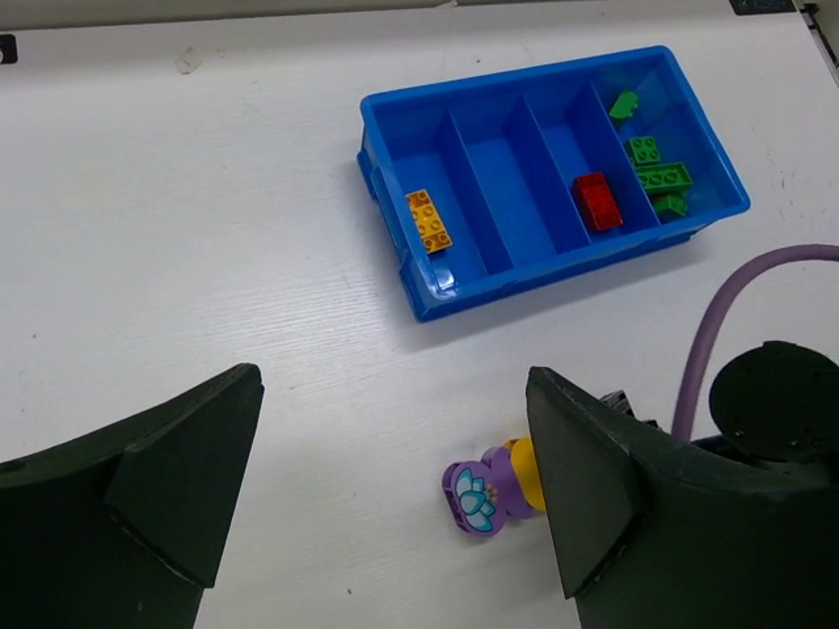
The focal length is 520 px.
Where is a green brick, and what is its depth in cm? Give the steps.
Pixel: (660, 177)
Endpoints: (640, 182), (688, 176)
Size in the image = √((688 − 640)² + (182 − 176)²) = 48 px
Physical size ≈ 5.3 cm
Distance from the camera = focal length × physical size / size in the image = 520 × 5.3 / 48 = 57.4 cm
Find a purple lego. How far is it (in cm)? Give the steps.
Pixel: (473, 497)
Endpoints: (461, 463), (488, 536)
Size in the image = √((488 − 461)² + (536 − 463)²) = 78 px
Physical size ≈ 6.2 cm
Distance from the camera = focal length × physical size / size in the image = 520 × 6.2 / 78 = 41.3 cm
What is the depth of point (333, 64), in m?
0.555
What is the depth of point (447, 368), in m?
0.489
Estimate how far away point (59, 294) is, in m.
0.441
